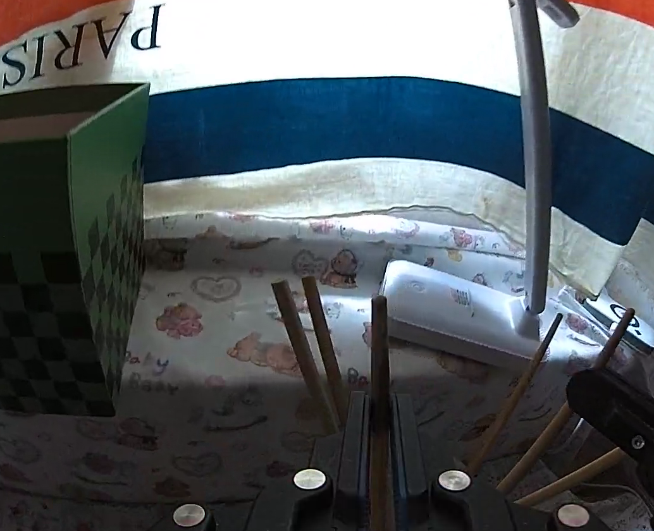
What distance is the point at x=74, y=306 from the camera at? About 125 mm.
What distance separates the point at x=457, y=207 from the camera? About 296 mm.
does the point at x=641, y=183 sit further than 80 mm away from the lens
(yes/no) Yes.
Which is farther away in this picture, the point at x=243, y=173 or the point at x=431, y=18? The point at x=243, y=173.
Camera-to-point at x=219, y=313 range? About 242 mm.
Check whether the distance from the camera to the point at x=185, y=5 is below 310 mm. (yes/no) Yes.
